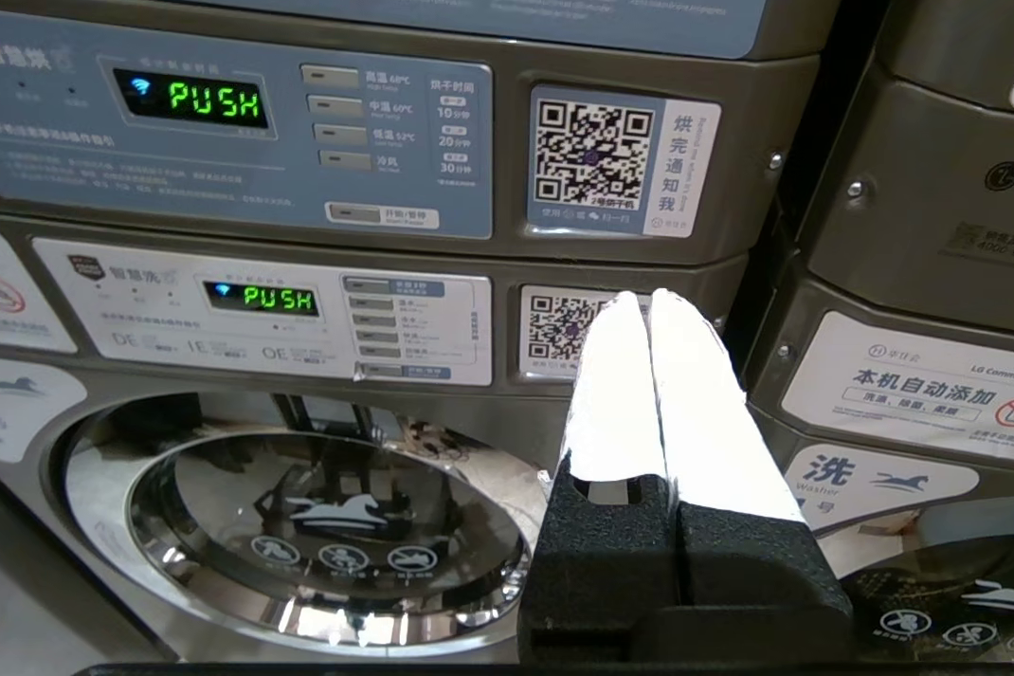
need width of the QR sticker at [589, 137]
roughly 6.1 cm
